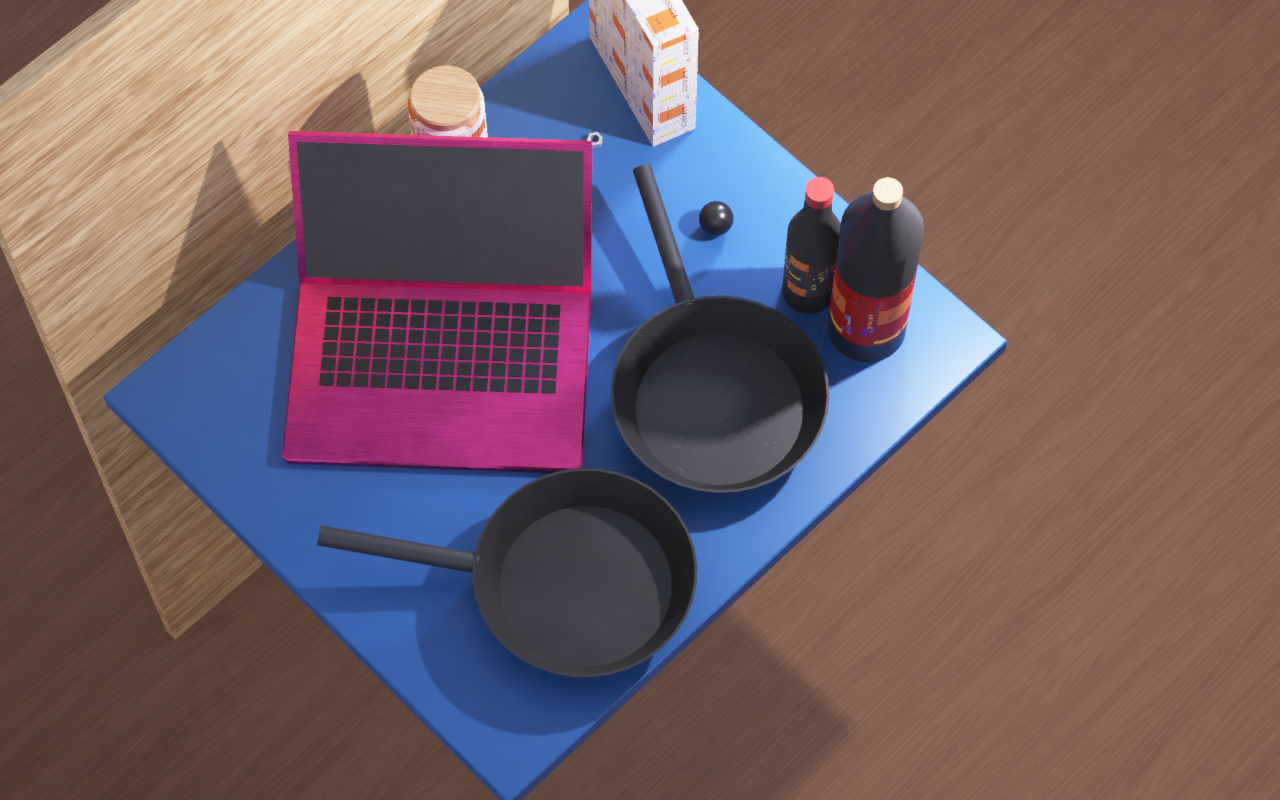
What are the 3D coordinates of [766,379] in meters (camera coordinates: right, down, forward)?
(0.141, -0.023, 3.161)

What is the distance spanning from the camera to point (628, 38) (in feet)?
10.46

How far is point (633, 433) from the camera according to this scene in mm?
3114

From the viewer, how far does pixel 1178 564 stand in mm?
4021

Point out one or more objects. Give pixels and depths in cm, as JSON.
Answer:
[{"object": "bottle", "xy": [875, 273], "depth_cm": 298.5}, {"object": "pan", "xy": [715, 382], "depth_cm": 316.0}]

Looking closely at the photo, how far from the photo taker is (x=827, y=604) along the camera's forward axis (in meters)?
4.00

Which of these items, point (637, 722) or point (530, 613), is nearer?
point (530, 613)

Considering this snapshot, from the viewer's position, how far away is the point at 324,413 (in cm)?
313.5

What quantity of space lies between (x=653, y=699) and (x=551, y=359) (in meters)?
0.91

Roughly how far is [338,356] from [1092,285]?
1.46 m

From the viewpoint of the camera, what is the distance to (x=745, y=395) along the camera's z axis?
3.15 meters

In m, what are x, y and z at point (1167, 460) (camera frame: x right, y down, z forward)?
(0.761, 0.087, 4.090)

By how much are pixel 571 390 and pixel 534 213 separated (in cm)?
20.0

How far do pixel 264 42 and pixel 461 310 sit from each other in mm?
379

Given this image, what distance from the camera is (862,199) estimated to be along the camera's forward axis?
9.721 feet

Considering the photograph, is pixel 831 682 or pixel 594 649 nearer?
pixel 594 649

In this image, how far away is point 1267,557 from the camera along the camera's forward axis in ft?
13.21

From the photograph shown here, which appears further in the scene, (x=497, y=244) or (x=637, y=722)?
(x=637, y=722)
